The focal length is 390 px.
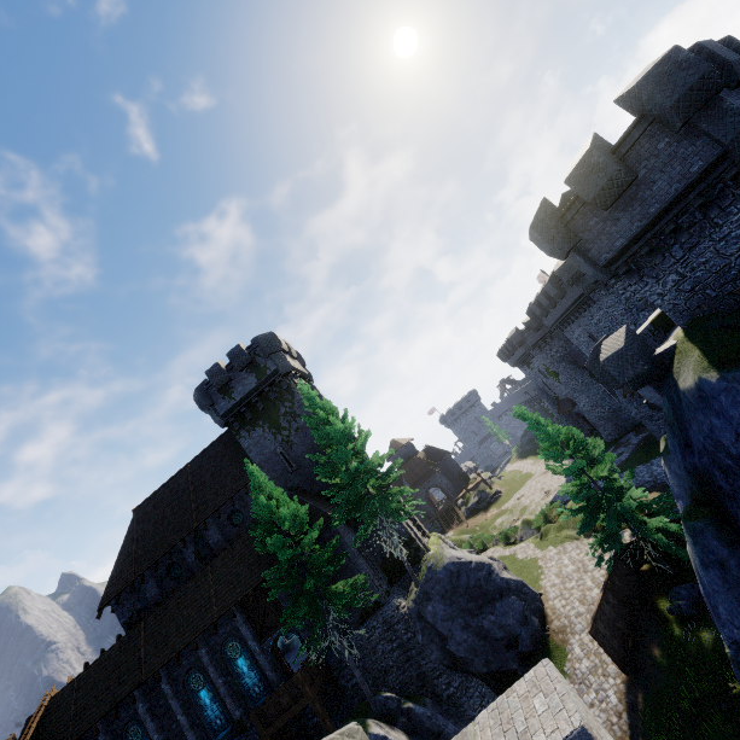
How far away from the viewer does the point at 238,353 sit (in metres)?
29.7

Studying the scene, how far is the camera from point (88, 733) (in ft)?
79.7

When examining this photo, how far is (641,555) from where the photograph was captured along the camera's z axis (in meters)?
21.1

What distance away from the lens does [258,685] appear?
76.6ft

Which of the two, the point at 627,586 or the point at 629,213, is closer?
the point at 629,213

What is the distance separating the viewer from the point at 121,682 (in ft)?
80.7

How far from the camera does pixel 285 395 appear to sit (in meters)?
29.7

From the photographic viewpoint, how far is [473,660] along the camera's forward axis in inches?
787

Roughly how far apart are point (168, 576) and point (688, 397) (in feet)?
109

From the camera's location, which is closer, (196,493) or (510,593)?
(510,593)

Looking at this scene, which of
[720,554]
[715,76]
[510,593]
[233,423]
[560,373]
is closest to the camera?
[715,76]

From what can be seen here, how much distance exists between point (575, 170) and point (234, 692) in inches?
1264

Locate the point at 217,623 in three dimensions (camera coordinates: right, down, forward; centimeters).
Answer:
(-959, 1591, 2433)

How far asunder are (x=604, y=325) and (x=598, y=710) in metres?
26.5

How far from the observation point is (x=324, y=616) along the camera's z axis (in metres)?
23.4

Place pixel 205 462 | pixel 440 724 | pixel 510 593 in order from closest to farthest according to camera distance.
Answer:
pixel 440 724
pixel 510 593
pixel 205 462

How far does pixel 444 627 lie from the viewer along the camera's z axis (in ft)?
65.6

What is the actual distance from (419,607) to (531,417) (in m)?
11.8

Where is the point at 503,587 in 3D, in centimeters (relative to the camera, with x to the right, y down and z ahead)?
(734, 1195, 2154)

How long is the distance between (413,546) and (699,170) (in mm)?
24029

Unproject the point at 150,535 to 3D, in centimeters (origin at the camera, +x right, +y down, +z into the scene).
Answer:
(-1724, 1294, 3016)

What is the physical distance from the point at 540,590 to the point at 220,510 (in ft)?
73.1

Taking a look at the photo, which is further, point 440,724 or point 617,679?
point 440,724
